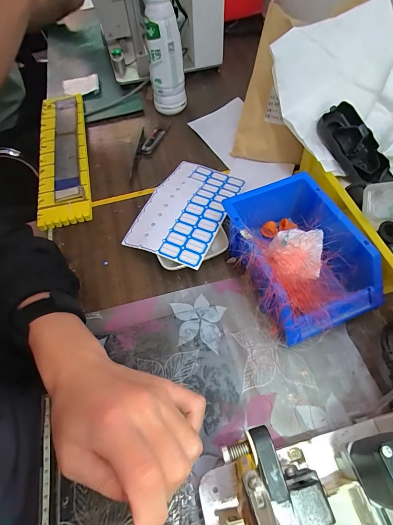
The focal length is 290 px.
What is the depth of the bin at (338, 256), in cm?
35.1
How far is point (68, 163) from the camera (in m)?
0.520
